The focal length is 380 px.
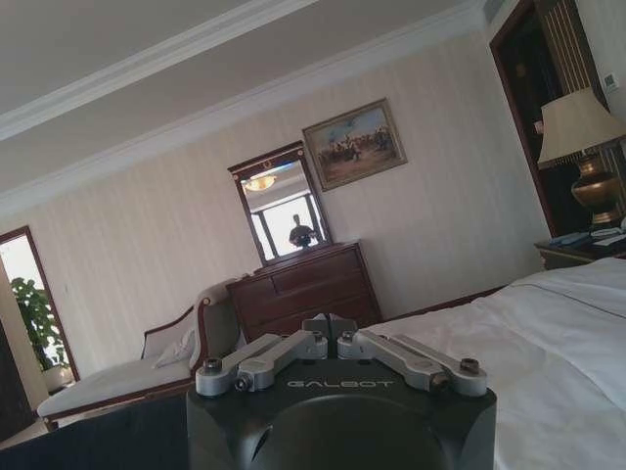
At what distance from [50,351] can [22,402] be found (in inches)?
38.71

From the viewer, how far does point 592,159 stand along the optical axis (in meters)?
2.01

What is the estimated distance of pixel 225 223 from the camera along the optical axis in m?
3.69

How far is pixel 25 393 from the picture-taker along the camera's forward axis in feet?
13.96

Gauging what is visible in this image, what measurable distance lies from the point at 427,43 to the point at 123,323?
393.1cm

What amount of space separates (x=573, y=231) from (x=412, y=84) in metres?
1.80

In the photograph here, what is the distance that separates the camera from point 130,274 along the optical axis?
152.41 inches

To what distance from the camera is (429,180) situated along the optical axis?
3369 millimetres

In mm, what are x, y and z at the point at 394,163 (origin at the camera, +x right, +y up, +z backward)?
(761, 669, -3403)

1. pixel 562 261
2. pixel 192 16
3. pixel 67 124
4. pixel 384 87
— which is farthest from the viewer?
pixel 384 87

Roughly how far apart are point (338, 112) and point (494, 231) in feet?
5.65

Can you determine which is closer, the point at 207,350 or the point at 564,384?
the point at 564,384

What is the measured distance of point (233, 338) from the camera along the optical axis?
3.50 metres

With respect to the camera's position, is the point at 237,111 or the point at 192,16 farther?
the point at 237,111

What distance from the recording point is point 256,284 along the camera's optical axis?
3181 millimetres

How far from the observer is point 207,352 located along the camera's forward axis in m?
2.98

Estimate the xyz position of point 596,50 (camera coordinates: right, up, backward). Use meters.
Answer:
(1.509, 0.989, -2.003)

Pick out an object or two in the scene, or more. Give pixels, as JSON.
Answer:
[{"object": "cloth", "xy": [97, 436]}]
